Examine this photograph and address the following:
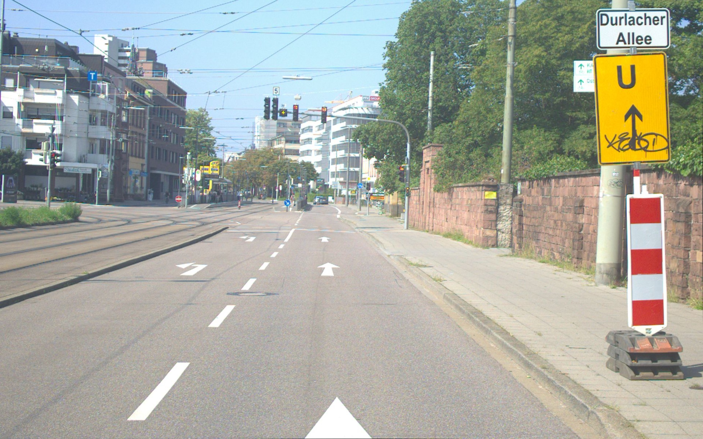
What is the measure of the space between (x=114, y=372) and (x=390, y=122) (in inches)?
2021

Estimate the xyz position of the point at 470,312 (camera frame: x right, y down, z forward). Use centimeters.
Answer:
(156, 125, 1607)

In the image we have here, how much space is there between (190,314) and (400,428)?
8.20m

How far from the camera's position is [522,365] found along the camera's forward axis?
11360mm

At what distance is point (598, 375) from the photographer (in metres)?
10.2

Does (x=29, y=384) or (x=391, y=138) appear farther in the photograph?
(x=391, y=138)

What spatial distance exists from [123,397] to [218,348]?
9.98 feet

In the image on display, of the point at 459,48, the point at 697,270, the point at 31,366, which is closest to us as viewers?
the point at 31,366

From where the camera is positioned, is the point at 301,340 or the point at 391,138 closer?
the point at 301,340

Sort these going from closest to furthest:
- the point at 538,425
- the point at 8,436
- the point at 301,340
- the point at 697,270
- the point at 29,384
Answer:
the point at 8,436
the point at 538,425
the point at 29,384
the point at 301,340
the point at 697,270

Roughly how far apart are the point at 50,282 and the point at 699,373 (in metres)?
13.2

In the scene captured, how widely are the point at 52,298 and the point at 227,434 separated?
36.7ft

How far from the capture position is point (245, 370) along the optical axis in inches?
426

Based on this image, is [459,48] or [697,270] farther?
[459,48]

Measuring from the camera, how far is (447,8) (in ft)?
241

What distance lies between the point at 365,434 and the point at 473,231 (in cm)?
3452

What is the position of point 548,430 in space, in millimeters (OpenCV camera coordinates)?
(1294, 1389, 8144)

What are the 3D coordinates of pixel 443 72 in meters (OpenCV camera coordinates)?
(5.34, -8.03, 71.21)

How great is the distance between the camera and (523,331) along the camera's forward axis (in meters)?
13.4

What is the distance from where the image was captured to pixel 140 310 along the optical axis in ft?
54.2

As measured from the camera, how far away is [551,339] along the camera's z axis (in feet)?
41.9

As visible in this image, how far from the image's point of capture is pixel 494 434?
26.3ft

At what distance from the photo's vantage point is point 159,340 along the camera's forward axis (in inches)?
519
